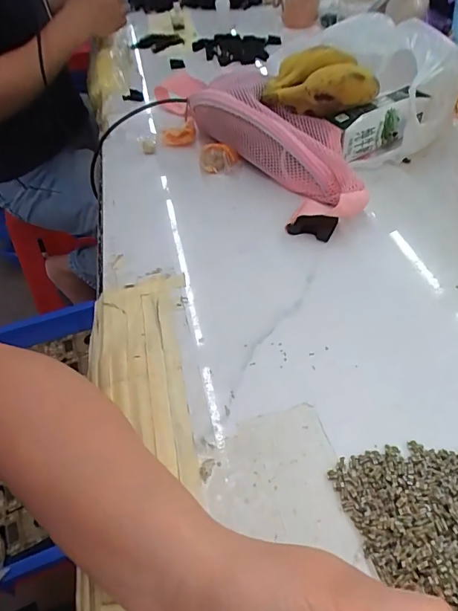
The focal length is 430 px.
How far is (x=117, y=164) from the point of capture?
535mm

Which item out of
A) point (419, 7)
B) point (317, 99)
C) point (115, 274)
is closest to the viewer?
point (115, 274)

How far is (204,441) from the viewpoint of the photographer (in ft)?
0.933

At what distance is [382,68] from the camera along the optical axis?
52.8cm

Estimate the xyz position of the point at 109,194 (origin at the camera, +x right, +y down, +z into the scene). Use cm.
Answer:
(-14.3, -13.3, 51.0)

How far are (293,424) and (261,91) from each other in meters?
0.384

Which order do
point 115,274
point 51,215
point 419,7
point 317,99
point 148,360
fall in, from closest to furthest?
point 148,360 < point 115,274 < point 317,99 < point 419,7 < point 51,215

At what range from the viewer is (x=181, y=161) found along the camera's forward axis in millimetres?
524

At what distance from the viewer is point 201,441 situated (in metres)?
0.285

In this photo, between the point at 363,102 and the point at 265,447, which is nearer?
the point at 265,447

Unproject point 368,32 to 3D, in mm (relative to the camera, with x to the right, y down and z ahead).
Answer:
(169, -331, 517)

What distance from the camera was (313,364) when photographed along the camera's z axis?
321 millimetres

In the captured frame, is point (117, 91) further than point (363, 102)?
Yes

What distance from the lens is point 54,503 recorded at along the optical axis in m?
0.214

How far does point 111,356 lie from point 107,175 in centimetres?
29.0

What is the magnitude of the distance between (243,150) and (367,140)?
0.471ft

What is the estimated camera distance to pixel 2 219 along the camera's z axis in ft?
4.684

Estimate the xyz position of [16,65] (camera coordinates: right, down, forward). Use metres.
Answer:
(-0.343, -0.388, 0.689)

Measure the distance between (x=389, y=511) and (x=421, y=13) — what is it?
2.170 feet

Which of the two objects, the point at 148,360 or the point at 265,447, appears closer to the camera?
the point at 265,447

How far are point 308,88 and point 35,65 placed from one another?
0.500m

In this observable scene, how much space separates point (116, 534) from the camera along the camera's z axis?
0.186m

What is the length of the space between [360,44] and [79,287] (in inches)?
33.17
